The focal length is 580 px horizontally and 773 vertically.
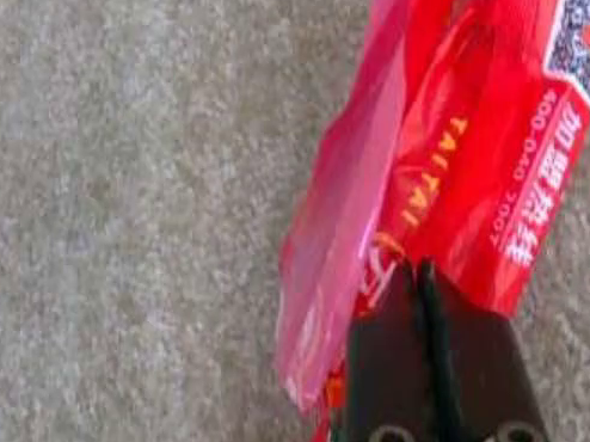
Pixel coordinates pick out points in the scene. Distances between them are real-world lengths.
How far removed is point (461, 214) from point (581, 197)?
0.04m

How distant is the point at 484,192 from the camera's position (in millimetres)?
134

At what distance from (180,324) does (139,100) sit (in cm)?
7.1

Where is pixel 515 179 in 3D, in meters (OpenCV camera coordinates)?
(0.052, -0.007, 0.131)

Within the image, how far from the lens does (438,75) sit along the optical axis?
0.14 m

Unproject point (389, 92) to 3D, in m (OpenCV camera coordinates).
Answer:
(0.024, -0.024, 0.143)

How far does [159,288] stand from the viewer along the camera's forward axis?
0.21 meters

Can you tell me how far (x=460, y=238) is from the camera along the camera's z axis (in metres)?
0.14

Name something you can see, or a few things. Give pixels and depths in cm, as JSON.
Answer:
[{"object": "red wrapper", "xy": [459, 112], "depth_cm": 13.7}]

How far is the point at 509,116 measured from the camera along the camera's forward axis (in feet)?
0.43

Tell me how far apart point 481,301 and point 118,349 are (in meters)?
0.13

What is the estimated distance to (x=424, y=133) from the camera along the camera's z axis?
0.460ft

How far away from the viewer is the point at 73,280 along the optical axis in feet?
0.76

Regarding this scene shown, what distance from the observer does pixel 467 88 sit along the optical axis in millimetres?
137

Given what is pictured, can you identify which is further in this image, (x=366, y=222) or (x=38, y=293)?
(x=38, y=293)

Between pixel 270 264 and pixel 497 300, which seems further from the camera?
pixel 270 264
